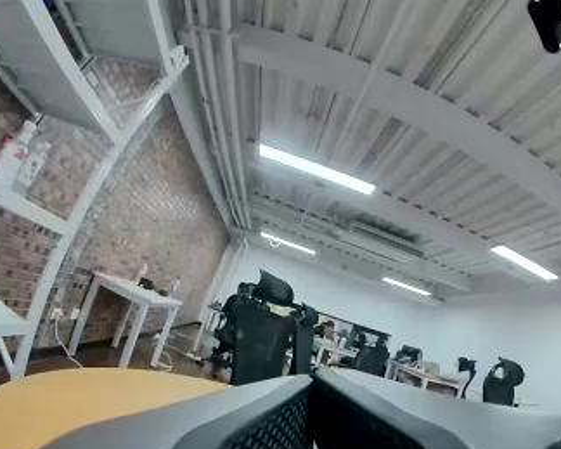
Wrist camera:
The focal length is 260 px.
Operator: Is the surface at (220,370) farther from the camera than the surface at (167,392)? Yes or no?
Robot: Yes
Operator: which one closer to camera, the surface at (482,311) or the surface at (165,224)?
Robot: In the comparison between the surface at (482,311) and the surface at (165,224), the closer to the camera is the surface at (165,224).
Operator: How far back from the lens is the surface at (258,174)?
Robot: In this image, the depth of the surface at (258,174) is roughly 4.05m.
Operator: Roughly how far is the surface at (470,110) from the surface at (269,186) in the actual scene?
Robot: A string stretched from the surface at (470,110) to the surface at (269,186) would measure 3.11m.
Operator: Quick sanity check: the surface at (470,110) more than 3m out from the camera? Yes or no?
Robot: No
